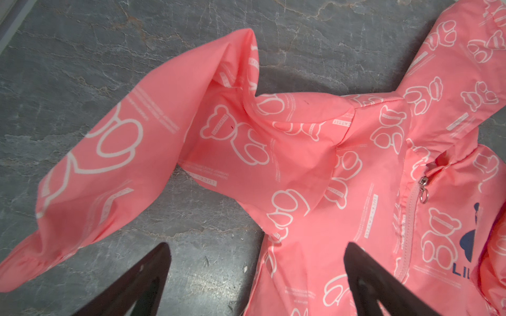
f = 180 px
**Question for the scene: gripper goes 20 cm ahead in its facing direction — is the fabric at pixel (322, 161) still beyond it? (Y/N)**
N.

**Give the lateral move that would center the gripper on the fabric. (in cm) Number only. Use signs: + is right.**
7.8

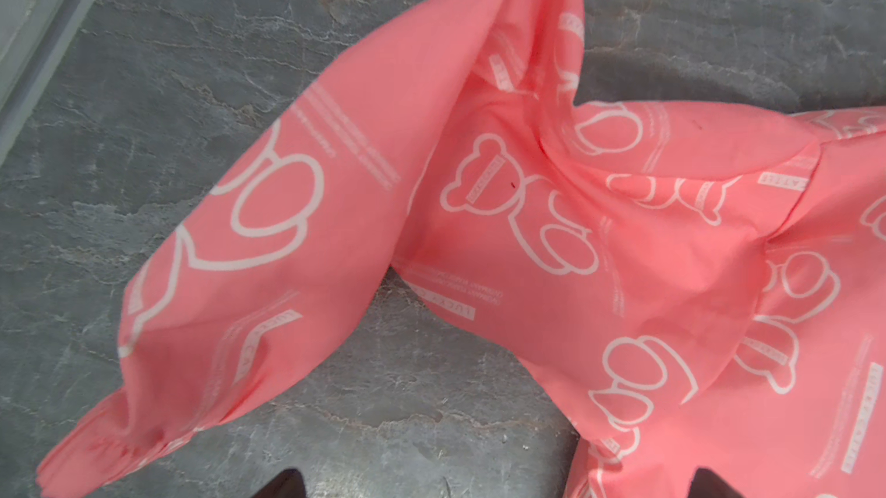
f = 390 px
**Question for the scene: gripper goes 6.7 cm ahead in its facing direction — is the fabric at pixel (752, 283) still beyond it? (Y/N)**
Y.

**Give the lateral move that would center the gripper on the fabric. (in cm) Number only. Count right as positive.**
12.0

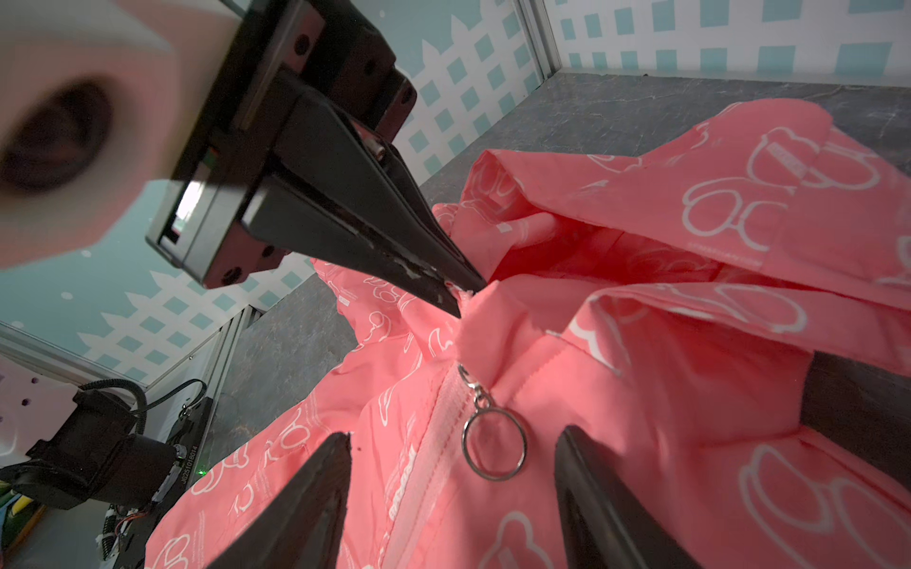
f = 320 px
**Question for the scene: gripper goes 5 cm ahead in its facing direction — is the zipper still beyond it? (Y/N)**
N.

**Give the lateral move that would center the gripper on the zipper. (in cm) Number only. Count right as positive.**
-0.4

